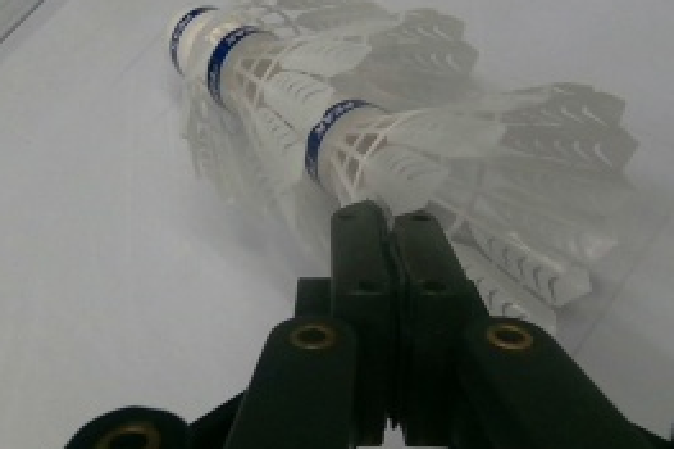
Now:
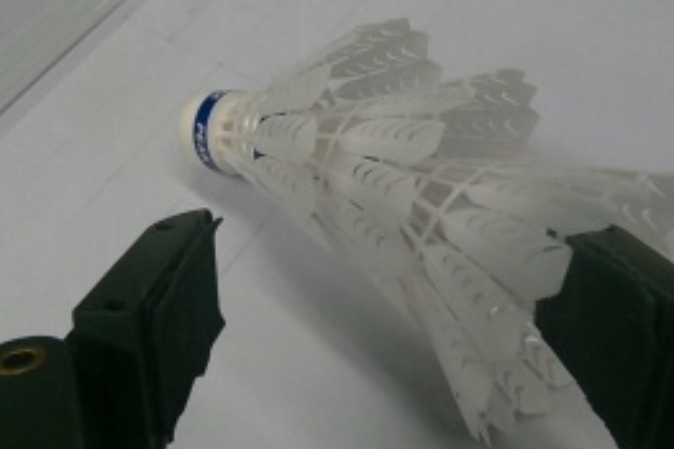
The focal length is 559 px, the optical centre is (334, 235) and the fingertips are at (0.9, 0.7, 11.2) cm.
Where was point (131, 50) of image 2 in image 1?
out of view
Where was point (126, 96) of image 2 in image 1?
out of view
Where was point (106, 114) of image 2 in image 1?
[127, 8]
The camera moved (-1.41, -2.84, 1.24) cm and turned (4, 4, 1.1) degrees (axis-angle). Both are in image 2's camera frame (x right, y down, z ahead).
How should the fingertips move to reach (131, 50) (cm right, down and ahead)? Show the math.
Same point in image 1: out of view, so can't triangulate
Estimated depth ≈ 22.5 cm
Right of the camera = (x - centre x) × depth / focal length = (131 - 334) × 22.5 / 559 = -8.2 cm
Down from the camera = (y - centre y) × depth / focal length = (50 - 235) × 22.5 / 559 = -7.4 cm
Offset = (right, down, depth) - fingertips = (-8.2, -7.4, 22.5) - (0.9, 0.7, 11.2) = (-9.1, -8.1, 11.3) cm
Would closing now pinch that exact spot? no
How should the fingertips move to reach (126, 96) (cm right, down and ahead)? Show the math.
Same point in image 1: out of view, so can't triangulate
Estimated depth ≈ 21.3 cm
Right of the camera = (x - centre x) × depth / focal length = (126 - 334) × 21.3 / 559 = -7.9 cm
Down from the camera = (y - centre y) × depth / focal length = (96 - 235) × 21.3 / 559 = -5.3 cm
Offset = (right, down, depth) - fingertips = (-7.9, -5.3, 21.3) - (0.9, 0.7, 11.2) = (-8.8, -6.0, 10.1) cm
Would closing now pinch that exact spot? no
